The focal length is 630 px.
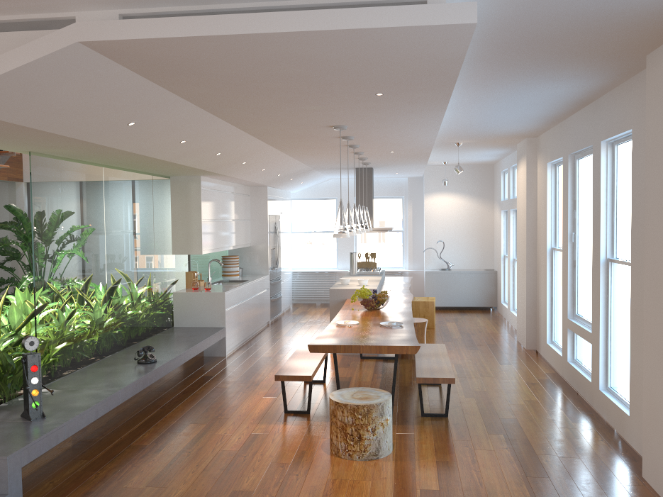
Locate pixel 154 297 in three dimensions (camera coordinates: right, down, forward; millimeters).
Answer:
(-2077, 573, 7380)

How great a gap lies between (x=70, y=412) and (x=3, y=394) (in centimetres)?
98

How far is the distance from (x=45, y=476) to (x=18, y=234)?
13.3 feet

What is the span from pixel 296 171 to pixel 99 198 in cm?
407

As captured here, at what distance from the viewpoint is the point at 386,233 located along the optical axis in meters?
12.8

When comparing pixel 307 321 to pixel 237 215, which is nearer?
pixel 237 215

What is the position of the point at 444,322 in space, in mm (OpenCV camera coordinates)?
(1851, 1211, 10312)

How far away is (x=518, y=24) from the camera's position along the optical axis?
3.29 m

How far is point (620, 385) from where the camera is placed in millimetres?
5087

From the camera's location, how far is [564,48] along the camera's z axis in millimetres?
3772

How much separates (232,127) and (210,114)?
66 cm

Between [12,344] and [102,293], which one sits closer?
[12,344]

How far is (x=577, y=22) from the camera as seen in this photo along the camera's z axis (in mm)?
3268

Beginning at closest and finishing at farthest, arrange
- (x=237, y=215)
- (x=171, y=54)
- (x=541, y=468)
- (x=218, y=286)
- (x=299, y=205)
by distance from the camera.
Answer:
(x=171, y=54), (x=541, y=468), (x=218, y=286), (x=237, y=215), (x=299, y=205)

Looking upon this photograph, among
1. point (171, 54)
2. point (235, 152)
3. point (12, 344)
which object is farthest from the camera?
point (235, 152)

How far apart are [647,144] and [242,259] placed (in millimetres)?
7331

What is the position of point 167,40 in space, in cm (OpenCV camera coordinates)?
(-75, -96, 290)

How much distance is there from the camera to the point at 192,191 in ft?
25.8

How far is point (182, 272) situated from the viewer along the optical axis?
27.3 ft

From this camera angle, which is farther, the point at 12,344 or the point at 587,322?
the point at 587,322

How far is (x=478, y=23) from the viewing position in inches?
129

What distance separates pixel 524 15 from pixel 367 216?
609 centimetres

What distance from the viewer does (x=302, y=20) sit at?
2768 millimetres
